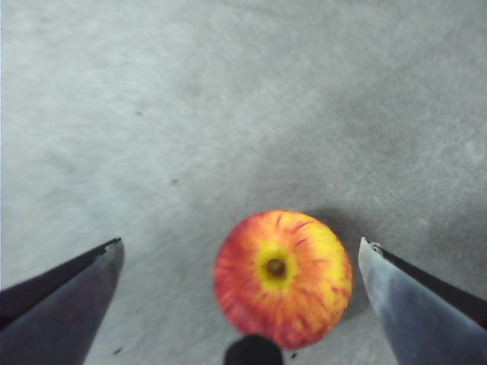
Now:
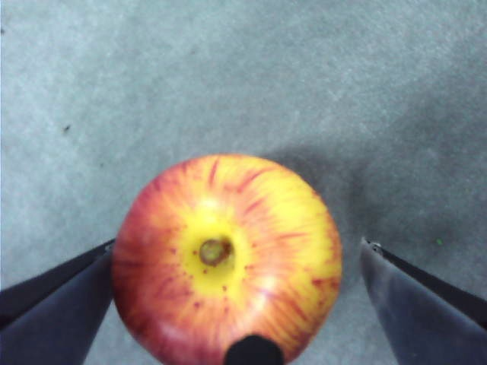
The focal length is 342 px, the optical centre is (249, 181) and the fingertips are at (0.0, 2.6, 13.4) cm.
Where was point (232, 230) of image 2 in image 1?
[287, 254]
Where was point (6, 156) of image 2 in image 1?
[132, 195]
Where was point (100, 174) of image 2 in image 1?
[194, 213]
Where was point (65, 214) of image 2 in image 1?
[167, 238]
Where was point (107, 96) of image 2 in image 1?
[204, 162]
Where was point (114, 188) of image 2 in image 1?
[202, 224]
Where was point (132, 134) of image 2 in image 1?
[218, 189]
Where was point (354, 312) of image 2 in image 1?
[362, 329]
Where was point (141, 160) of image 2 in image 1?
[222, 206]
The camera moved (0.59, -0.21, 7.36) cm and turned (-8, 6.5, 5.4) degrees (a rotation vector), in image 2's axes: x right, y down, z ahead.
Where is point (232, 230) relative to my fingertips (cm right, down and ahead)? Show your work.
Match in image 1: (287, 254)
Lens distortion: small
Without the rotation = (287, 254) rotated by (8, -6.5, -5.4) degrees = (252, 203)
Parallax in y = 203 - 230 = -27 px
Pixels from centre = 203 - 181 = 22 px
Depth = (focal length · move down - pixels from centre · move ahead) / parallax = (342 · (-0.21) - 22 · 7.36) / (-27) = (-71.82 - 161.92) / (-27) = -233.74 / (-27) = 8.7 cm
Right of the camera = (x - centre x) · depth / focal length = (232 - 249) · 8.7 / 342 = -0.4 cm
Down from the camera = (y - centre y) · depth / focal length = (230 - 181) · 8.7 / 342 = 1.2 cm
From the fingertips = (right, down, depth) - fingertips = (-0.4, 1.2, 8.7) - (0.0, 2.6, 13.4) = (-0.4, -1.4, -4.7) cm
Between the fingers? no
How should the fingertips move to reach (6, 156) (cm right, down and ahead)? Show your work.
Match in image 1: (132, 195)
Lens distortion: small
Without the rotation = (132, 195) rotated by (8, -6.5, -5.4) degrees = (86, 160)
Parallax in x = 86 - 6 = 80 px
Pixels from centre = 86 - 249 = -163 px
Depth = (focal length · move right - pixels from centre · move ahead) / parallax = (342 · 0.59 - (-163) · 7.36) / 80 = (201.78 - (-1199.68)) / 80 = 1401.46 / 80 = 17.5 cm
Right of the camera = (x - centre x) · depth / focal length = (6 - 249) · 17.5 / 342 = -12.4 cm
Down from the camera = (y - centre y) · depth / focal length = (156 - 181) · 17.5 / 342 = -1.3 cm
From the fingertips = (right, down, depth) - fingertips = (-12.4, -1.3, 17.5) - (0.0, 2.6, 13.4) = (-12.4, -3.9, 4.1) cm
Between the fingers? no
